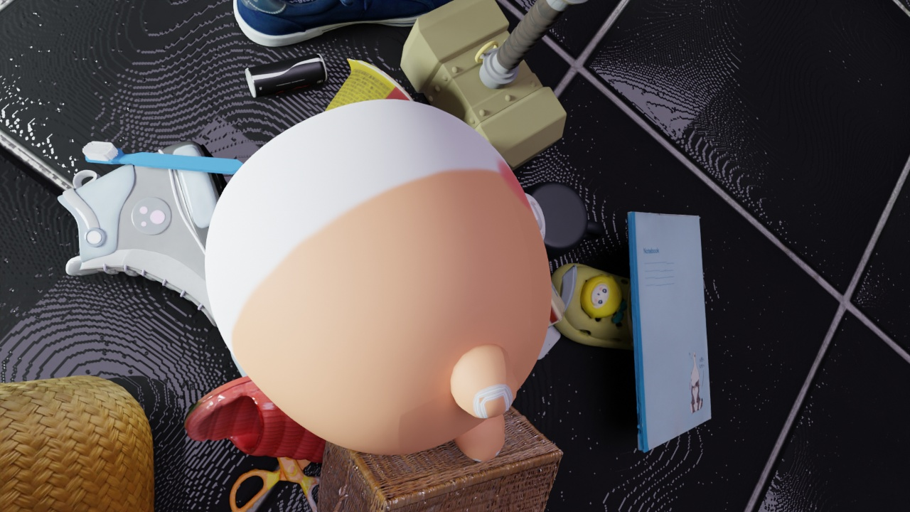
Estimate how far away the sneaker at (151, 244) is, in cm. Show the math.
Edge pixels: (200, 144), (200, 311)
Actual span across the line of sight: about 15.8 cm
Apparent span = 311 - 144 = 167 px
Focal length: about 650 px
Distance = focal length * actual span / apparent span = 650 * 15.8 / 167 = 61.5 cm
